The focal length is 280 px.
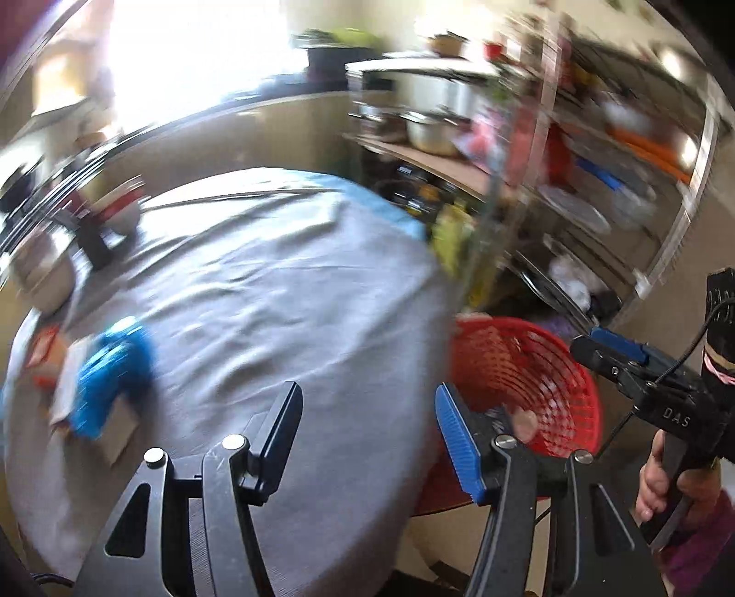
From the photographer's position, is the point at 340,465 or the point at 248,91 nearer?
the point at 340,465

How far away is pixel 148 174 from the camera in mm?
1015

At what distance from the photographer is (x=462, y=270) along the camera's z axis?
0.71 meters

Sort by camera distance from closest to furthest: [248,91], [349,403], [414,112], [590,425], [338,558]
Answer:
1. [338,558]
2. [349,403]
3. [590,425]
4. [414,112]
5. [248,91]

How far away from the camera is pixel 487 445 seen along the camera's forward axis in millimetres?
74

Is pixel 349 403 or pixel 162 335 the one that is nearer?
pixel 349 403

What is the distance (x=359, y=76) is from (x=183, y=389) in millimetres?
1064

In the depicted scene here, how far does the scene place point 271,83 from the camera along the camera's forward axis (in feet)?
4.06

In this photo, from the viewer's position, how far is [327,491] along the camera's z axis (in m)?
0.18

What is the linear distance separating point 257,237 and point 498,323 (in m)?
0.37

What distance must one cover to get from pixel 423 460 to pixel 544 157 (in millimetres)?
758

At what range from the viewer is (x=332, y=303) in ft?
0.98

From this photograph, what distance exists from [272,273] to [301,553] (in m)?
0.30

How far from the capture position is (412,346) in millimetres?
257

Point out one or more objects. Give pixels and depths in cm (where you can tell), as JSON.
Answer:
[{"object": "metal rack", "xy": [539, 137], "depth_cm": 38.8}, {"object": "metal pot", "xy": [41, 271]}, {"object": "crumpled blue wrapper", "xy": [110, 372]}, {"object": "red mesh basket", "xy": [542, 381]}, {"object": "grey-clothed table", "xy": [257, 294], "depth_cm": 30.8}]

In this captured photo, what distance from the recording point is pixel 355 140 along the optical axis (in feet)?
3.08

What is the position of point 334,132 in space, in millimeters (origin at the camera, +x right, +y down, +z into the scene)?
(-187, -1041, 1355)

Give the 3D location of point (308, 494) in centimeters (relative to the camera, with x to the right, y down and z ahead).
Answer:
(-4.3, 13.1, 17.4)
